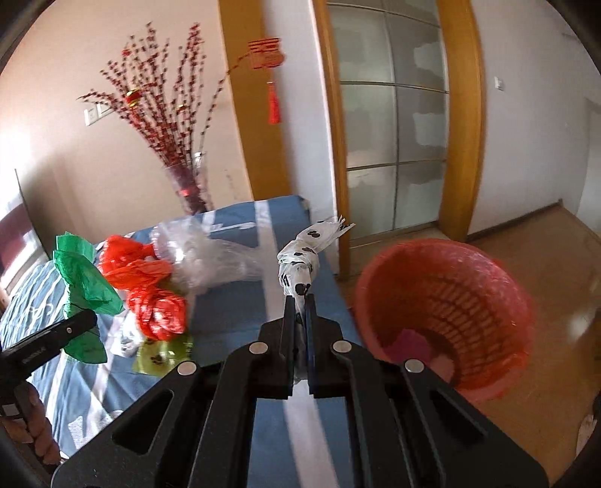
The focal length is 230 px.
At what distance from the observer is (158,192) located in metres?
0.839

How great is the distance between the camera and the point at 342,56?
89.7cm

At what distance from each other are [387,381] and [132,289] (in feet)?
1.099

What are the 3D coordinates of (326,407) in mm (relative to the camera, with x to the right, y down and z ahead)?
(24, 146, 170)

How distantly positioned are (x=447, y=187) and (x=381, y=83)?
0.868 metres

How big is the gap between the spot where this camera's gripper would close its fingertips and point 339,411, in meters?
0.121

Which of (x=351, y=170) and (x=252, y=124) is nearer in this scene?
(x=252, y=124)

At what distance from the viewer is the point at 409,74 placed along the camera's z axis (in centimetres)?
98.2

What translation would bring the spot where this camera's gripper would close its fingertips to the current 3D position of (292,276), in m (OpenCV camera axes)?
(-0.005, -0.018, 0.002)

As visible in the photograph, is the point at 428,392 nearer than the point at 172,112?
Yes

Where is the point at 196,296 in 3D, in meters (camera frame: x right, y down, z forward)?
(-0.150, 0.076, 0.306)

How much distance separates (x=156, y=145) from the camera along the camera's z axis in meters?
0.469

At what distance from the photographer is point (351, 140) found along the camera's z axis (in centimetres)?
117.6

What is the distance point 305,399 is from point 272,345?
0.147 metres

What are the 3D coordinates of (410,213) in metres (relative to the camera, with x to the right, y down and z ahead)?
(0.798, -0.226, 1.532)

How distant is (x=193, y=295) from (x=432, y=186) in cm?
165.3

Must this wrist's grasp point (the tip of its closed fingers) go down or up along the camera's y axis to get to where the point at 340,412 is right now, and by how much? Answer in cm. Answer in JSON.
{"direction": "down", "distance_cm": 11.2}

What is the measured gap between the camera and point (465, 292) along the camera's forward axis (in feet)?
1.119

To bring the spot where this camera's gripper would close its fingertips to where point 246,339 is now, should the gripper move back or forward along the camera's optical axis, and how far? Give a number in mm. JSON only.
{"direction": "forward", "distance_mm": 113}

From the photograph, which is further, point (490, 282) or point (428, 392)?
point (490, 282)

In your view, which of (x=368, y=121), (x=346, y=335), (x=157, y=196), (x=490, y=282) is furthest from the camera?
(x=368, y=121)

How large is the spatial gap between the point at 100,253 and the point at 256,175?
0.643m

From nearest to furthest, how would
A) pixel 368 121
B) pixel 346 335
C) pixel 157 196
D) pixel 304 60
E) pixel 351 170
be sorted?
pixel 346 335, pixel 304 60, pixel 157 196, pixel 368 121, pixel 351 170

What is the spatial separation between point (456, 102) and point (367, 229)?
110.2cm

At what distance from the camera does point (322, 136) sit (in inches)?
34.09

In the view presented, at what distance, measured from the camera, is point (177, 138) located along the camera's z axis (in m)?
0.477

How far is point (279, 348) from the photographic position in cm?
7.5
